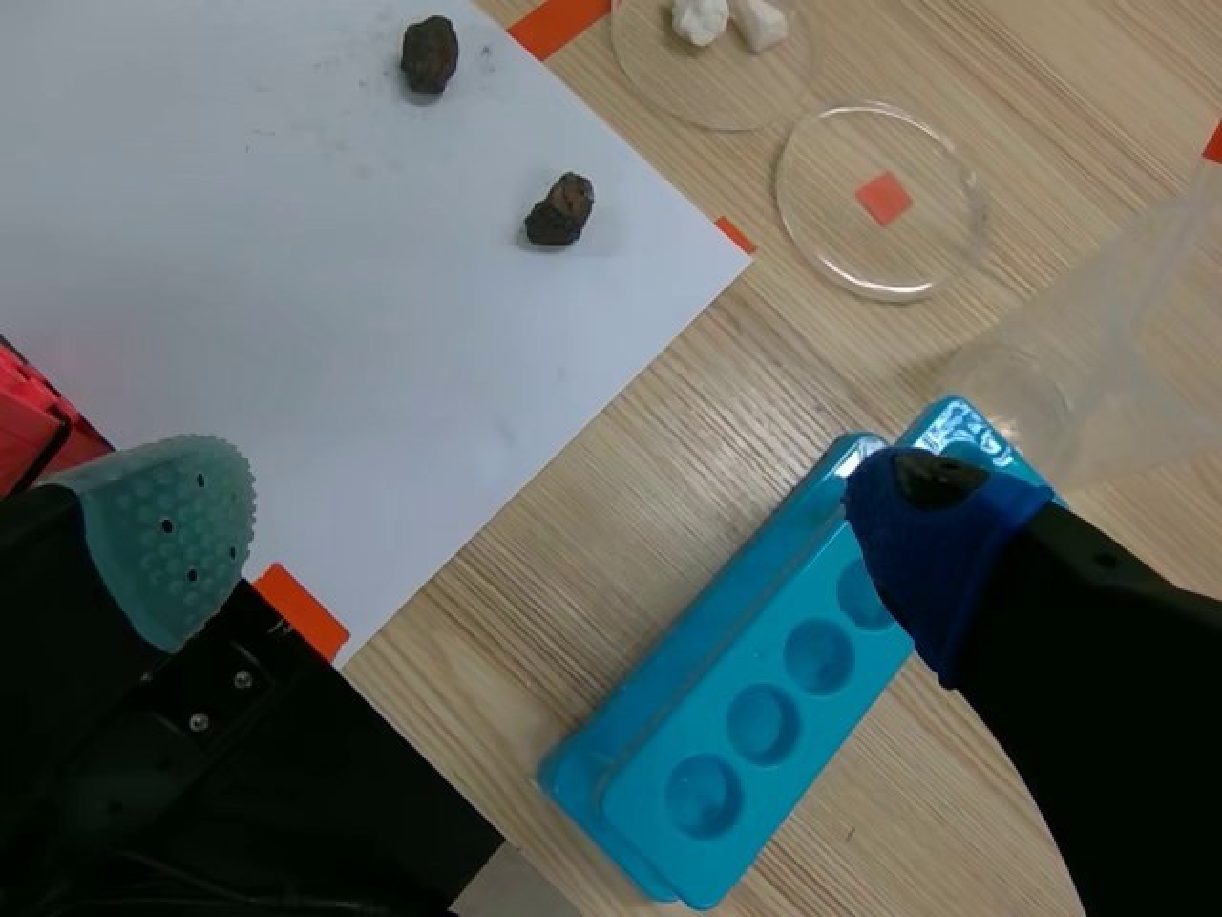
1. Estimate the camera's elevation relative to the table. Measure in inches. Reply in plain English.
The lens's height over the table is 10.3 inches.
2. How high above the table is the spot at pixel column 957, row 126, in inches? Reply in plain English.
Relative to the table, the height of the spot at pixel column 957, row 126 is 0.0 inches.
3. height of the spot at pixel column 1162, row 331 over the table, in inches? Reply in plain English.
Relative to the table, the height of the spot at pixel column 1162, row 331 is 3.1 inches.
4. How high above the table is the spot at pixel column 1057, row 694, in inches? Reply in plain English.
Relative to the table, the height of the spot at pixel column 1057, row 694 is 7.5 inches.
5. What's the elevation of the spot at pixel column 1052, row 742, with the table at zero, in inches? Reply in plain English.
Measured up from the table, the spot at pixel column 1052, row 742 is at 7.5 inches.
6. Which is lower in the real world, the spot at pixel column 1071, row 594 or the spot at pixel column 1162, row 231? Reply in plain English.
The one that's lower is the spot at pixel column 1162, row 231.
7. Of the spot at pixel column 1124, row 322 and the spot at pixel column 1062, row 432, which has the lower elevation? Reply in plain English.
The one that's lower is the spot at pixel column 1062, row 432.
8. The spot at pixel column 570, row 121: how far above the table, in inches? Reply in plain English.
The spot at pixel column 570, row 121 is 0.0 inches above the table.
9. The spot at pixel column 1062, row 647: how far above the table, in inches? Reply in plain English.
The spot at pixel column 1062, row 647 is 7.6 inches above the table.
